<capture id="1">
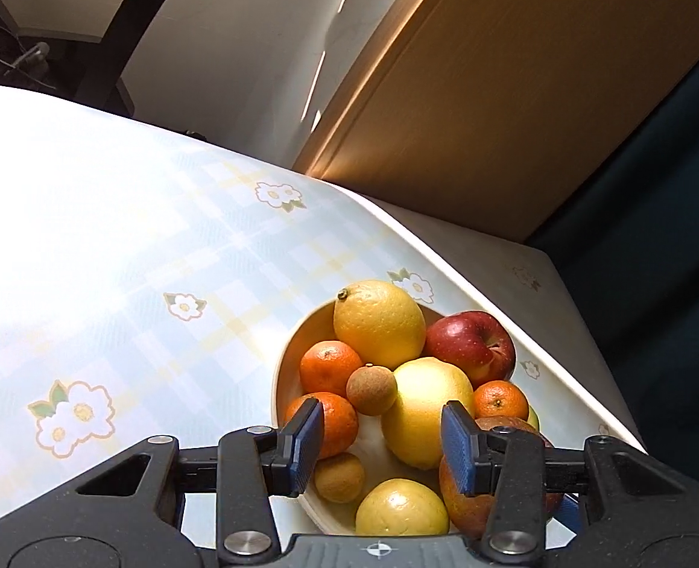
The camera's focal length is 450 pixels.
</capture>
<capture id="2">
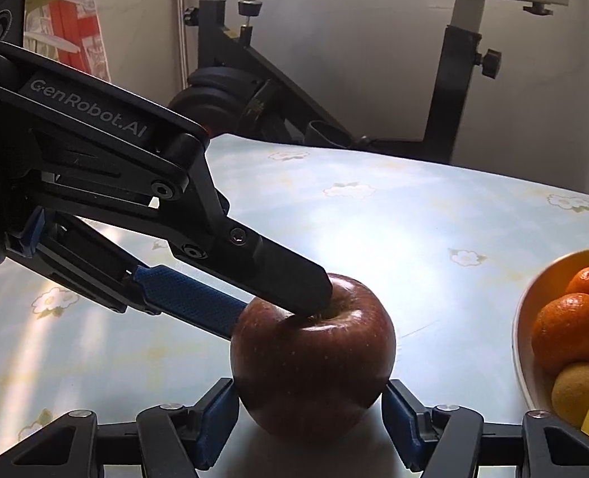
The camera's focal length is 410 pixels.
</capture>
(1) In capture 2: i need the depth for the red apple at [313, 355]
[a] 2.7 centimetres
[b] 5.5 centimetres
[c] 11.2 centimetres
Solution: c
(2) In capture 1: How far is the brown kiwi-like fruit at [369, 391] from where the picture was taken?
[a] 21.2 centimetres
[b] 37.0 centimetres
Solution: a
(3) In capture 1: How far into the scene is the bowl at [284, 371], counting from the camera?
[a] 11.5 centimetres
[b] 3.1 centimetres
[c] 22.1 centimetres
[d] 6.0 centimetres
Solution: c
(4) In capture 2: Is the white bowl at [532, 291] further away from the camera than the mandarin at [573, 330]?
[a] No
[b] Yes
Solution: b
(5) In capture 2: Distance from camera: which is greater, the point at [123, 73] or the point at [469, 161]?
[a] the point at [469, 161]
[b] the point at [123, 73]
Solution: b
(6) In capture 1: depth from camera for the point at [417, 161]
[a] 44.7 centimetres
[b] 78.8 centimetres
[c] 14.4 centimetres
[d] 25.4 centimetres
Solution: a
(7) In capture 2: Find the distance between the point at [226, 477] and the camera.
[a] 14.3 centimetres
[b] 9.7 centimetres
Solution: a
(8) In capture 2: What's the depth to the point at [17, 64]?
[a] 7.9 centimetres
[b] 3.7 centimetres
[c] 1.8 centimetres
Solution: a
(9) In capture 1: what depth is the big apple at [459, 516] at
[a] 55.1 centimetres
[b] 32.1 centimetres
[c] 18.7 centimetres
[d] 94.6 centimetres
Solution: c
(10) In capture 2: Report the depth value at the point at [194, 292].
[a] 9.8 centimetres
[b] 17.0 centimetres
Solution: b
